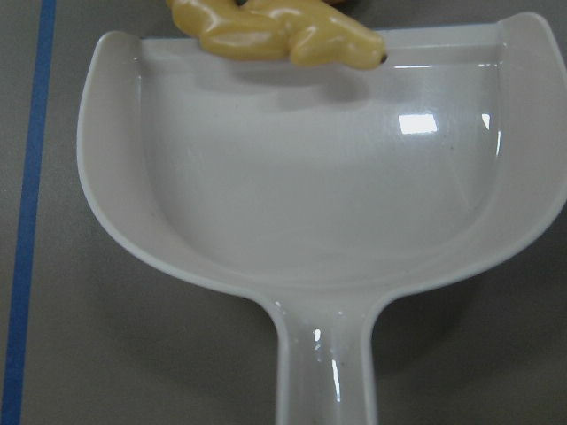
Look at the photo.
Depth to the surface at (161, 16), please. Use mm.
262 mm
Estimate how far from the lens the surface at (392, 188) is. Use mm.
217 mm
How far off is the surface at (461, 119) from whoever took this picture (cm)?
22.5 cm
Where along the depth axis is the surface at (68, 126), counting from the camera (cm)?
24.4 cm
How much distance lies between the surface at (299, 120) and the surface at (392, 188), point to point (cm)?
6.4 cm
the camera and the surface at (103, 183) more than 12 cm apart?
yes
